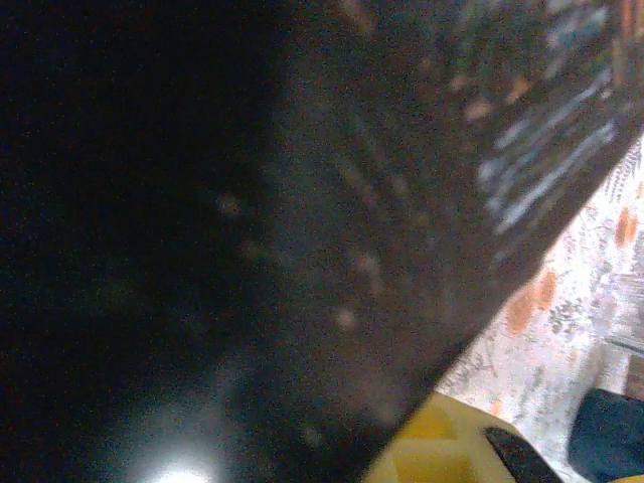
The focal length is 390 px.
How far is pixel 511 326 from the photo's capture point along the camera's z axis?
237 millimetres

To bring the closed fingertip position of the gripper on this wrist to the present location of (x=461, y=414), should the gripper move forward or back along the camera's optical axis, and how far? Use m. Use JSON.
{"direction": "back", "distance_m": 0.026}

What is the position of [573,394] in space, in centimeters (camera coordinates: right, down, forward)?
(22.0, 13.6, 34.4)

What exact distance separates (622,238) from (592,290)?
0.085m

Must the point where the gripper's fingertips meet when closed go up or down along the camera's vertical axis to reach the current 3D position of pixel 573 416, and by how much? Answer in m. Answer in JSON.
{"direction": "down", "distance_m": 0.124}

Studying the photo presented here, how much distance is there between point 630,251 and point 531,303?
243 millimetres

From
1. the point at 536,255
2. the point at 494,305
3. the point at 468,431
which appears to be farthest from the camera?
the point at 536,255

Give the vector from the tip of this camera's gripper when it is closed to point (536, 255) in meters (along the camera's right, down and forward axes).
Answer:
(0.132, -0.026, 0.152)

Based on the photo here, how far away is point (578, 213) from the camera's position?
286mm

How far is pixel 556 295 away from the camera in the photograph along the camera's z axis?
280 millimetres

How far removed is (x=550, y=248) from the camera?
0.852 feet

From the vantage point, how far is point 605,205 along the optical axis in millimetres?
326

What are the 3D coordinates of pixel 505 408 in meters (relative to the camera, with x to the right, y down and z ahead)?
(0.115, 0.106, 0.249)

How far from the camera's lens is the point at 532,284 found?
0.815 feet

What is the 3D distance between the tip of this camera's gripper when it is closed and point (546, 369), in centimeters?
26.2

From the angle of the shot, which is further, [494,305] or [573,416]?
[573,416]

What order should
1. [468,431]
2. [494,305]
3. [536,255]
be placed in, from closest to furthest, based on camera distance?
[468,431] < [494,305] < [536,255]

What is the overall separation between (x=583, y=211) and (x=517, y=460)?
295 millimetres

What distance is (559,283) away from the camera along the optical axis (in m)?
0.282

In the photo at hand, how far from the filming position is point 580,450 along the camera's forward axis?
0.345 m

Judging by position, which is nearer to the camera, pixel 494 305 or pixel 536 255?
pixel 494 305

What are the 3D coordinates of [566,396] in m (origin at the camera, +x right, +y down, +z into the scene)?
(0.206, 0.132, 0.332)

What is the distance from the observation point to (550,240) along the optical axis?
25.7 centimetres

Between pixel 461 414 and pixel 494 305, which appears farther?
pixel 494 305

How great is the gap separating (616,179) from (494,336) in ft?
0.727

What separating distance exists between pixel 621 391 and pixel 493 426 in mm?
551

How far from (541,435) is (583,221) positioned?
0.169 m
